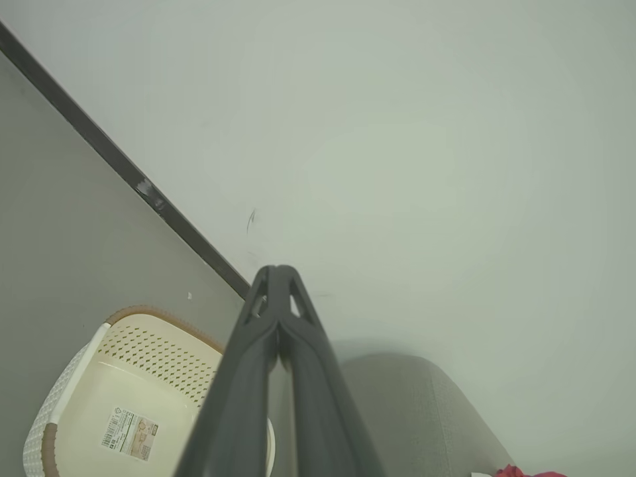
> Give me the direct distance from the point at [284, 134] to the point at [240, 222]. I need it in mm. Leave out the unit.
219
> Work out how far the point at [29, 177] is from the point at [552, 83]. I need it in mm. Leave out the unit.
811
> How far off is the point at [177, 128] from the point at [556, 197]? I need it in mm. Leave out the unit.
677
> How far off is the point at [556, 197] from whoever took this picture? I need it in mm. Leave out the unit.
574
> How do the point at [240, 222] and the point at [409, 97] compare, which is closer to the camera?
point at [409, 97]
